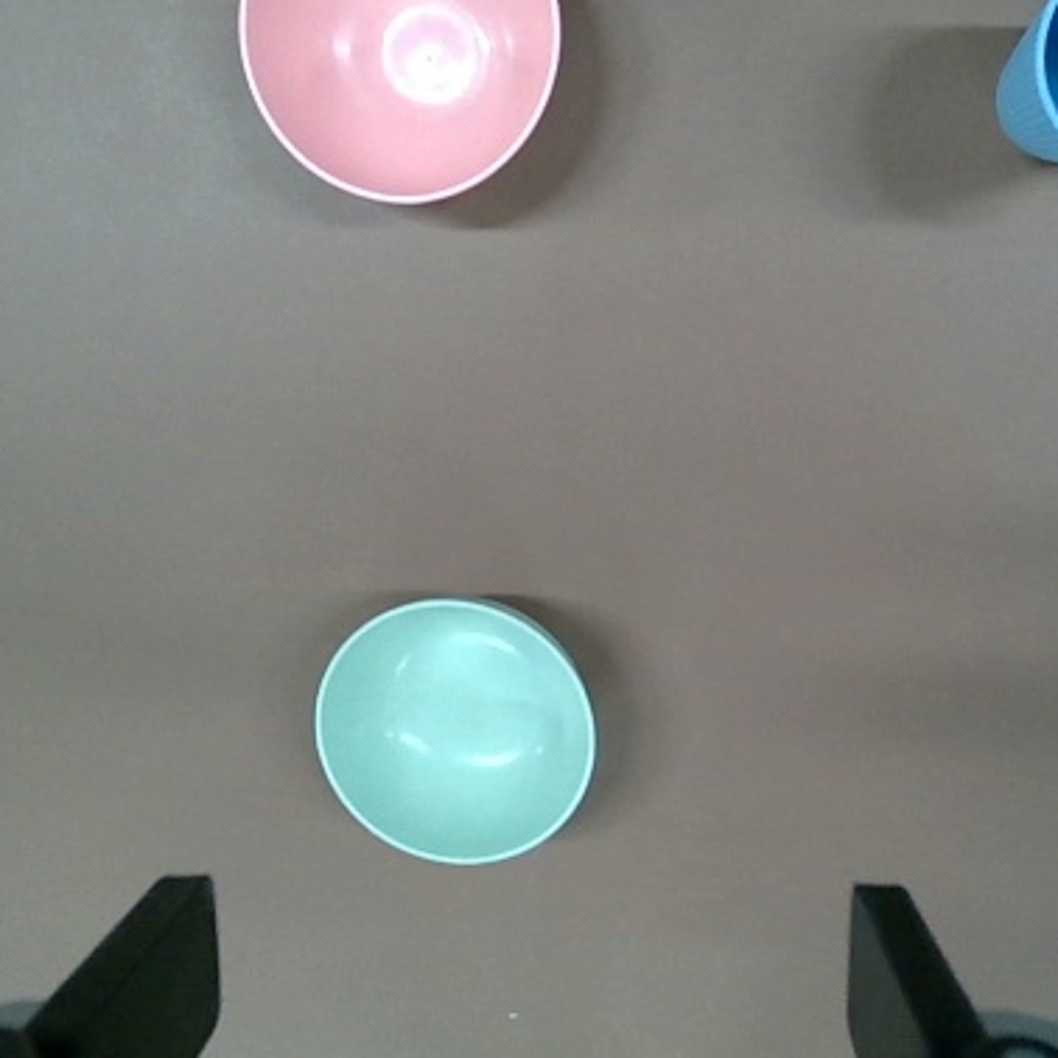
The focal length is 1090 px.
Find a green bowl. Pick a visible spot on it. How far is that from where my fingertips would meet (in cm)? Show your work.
Where the fingertips would meet: pixel (542, 908), depth ≈ 16.4 cm
Green bowl: pixel (454, 720), depth ≈ 56.4 cm
Forward = object depth − fingertip depth = 56.4 − 16.4 = 40.0 cm
Right of the fingertips ≈ -7.2 cm
Down from the fingertips ≈ 4.8 cm
Total distance = √(forward² + right² + down²) = √(40.0² + (-7.2)² + 4.8²) = 40.9 cm
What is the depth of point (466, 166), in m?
0.481
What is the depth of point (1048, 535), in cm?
52.3
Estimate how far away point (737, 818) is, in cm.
56.9
